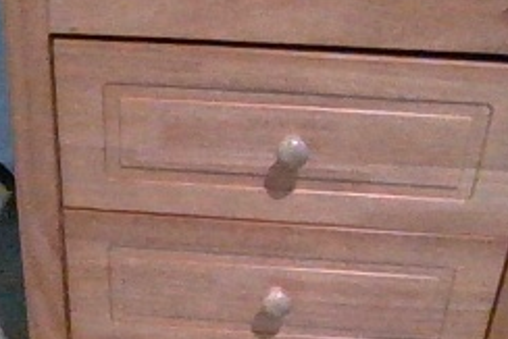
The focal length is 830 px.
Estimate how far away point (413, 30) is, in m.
0.57
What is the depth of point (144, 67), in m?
0.61
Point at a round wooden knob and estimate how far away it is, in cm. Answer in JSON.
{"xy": [292, 154], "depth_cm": 63.1}
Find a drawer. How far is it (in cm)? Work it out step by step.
Pixel: (411, 144)
Edges: (293, 221), (304, 53)
Apparent span = sqrt((304 - 293)^2 + (221 - 53)^2) = 168 px
True span ≈ 13.3 cm
Depth = focal length * true span / apparent span = 830 * 13.3 / 168 = 65.7 cm
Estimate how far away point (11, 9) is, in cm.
58.4
